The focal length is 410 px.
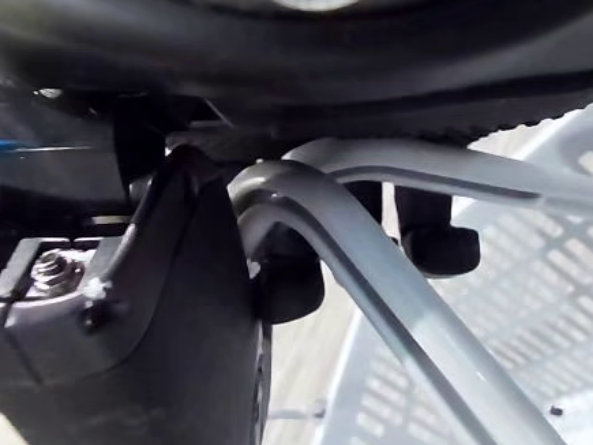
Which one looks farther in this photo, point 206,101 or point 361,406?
point 361,406

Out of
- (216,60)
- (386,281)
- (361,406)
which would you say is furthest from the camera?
(361,406)

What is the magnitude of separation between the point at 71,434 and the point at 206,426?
0.78 inches

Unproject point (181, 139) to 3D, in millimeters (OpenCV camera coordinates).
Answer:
(-21, -15, 72)

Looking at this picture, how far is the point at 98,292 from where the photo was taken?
0.046 meters

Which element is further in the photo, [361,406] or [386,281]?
[361,406]

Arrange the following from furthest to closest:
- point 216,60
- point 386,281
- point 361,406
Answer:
point 361,406
point 386,281
point 216,60

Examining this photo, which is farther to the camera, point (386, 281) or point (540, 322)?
point (540, 322)

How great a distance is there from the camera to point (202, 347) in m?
0.063

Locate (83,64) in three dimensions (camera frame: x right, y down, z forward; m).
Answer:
(-0.027, -0.020, 0.051)

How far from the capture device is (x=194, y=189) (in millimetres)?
62

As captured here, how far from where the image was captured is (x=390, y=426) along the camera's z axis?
277mm

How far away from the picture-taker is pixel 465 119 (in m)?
0.066

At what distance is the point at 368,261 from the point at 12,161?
0.059m

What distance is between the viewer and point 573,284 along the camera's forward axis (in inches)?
10.62

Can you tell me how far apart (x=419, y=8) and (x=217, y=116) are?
33 mm

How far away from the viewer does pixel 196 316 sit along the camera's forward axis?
6.2cm

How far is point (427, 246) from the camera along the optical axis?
5.13 inches

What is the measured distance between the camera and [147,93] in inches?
2.18

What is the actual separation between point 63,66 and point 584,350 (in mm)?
337

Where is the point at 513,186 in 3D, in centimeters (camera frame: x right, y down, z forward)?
(5.2, -0.9, 10.1)

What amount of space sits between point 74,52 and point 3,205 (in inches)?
1.03
